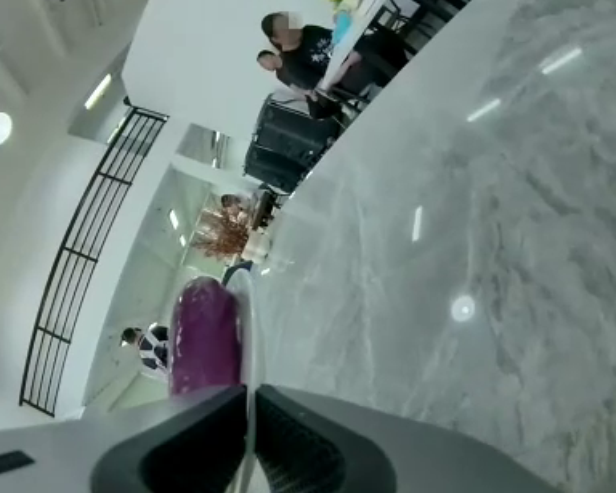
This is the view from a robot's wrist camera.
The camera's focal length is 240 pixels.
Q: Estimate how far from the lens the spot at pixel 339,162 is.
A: 47.9 cm.
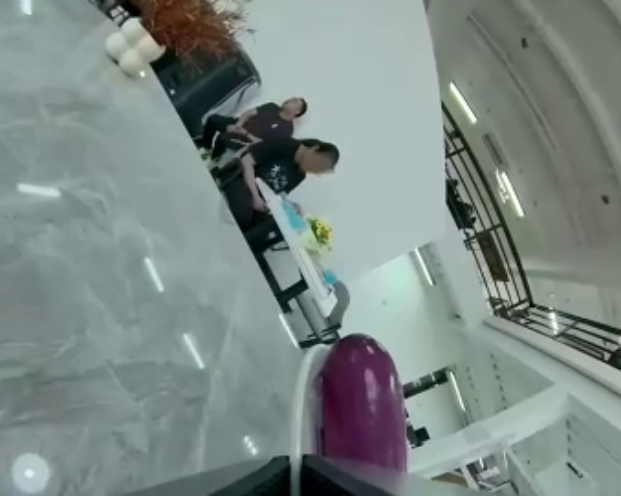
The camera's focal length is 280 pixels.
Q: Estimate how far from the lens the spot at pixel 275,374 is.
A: 38.5 cm.
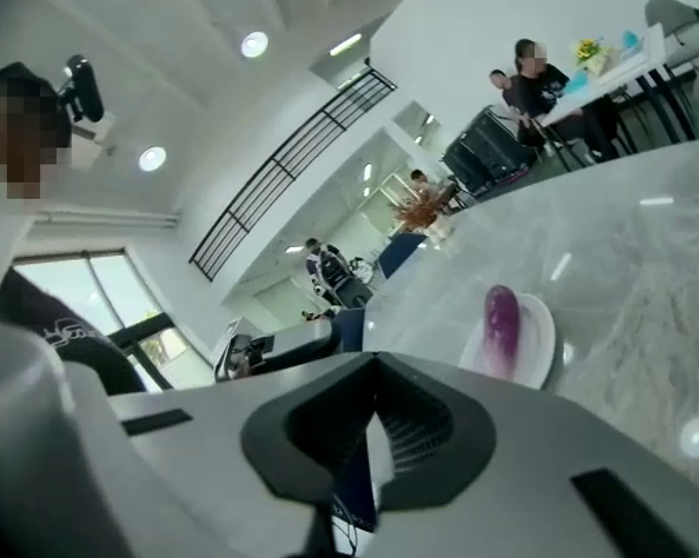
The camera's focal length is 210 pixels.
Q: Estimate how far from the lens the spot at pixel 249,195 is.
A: 418.8 cm.
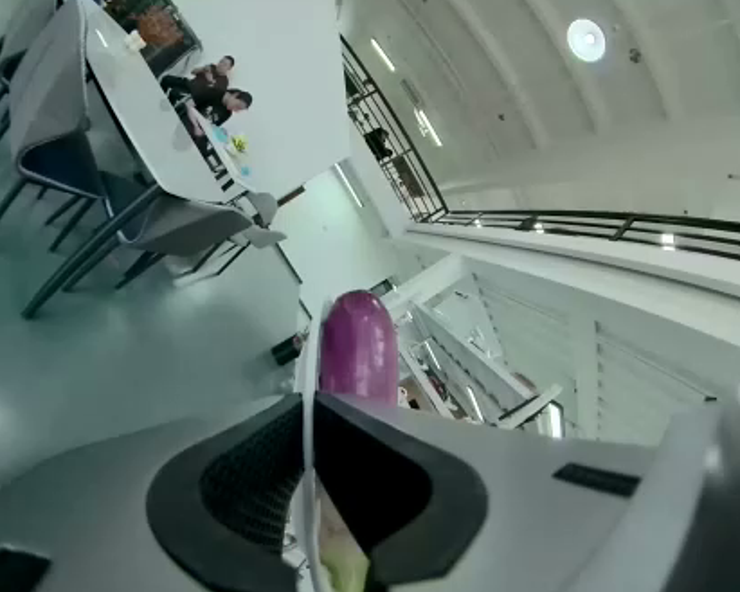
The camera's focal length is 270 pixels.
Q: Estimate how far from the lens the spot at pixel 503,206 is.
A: 614.8 cm.
